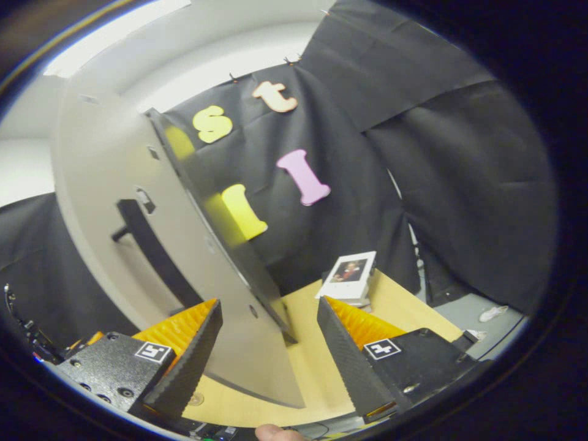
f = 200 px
**I need the actual distance from pixel (x=416, y=154) to pixel (x=318, y=351), not the on-screen one. Roughly is fine.**
It's about 36in.

**I need the actual distance from pixel (x=356, y=204) to pixel (x=301, y=216), not the on-screen one. Roughly is fine.**
It's about 11in.

**I need the actual distance from pixel (x=269, y=315) to pixel (x=227, y=82), not the on-screen one. Roughly is fine.**
It's about 54in.

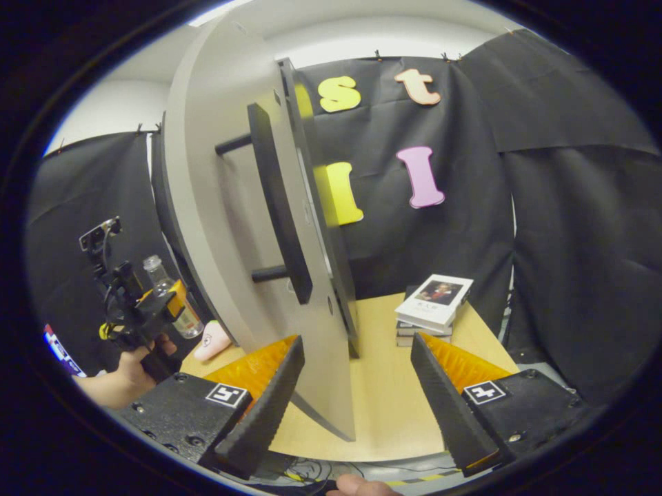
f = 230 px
**I need the actual distance from the light wooden bench seen at (x=385, y=393) to pixel (x=395, y=217), not the on-screen one. Roughly is fine.**
It's about 27in.

**I need the actual distance from pixel (x=338, y=168) to pixel (x=455, y=269), not the on-screen one. Roughly is fine.**
It's about 27in.

**I need the actual distance from pixel (x=455, y=266) to pixel (x=408, y=140), not the on-screen one. Roughly is fine.**
It's about 26in.

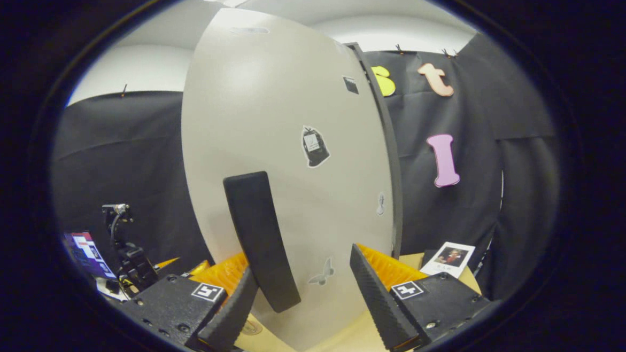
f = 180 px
**I need the actual distance from pixel (x=422, y=180) to pixel (x=175, y=210), not the on-screen one. Roughly is fine.**
It's about 50in.

**I need the actual distance from pixel (x=441, y=175) to pixel (x=403, y=166), not the on-screen one. Roughly is fine.**
It's about 9in.

**I need the actual distance from pixel (x=187, y=236) to pixel (x=228, y=296), not the on-screen one. Roughly is fine.**
It's about 36in.

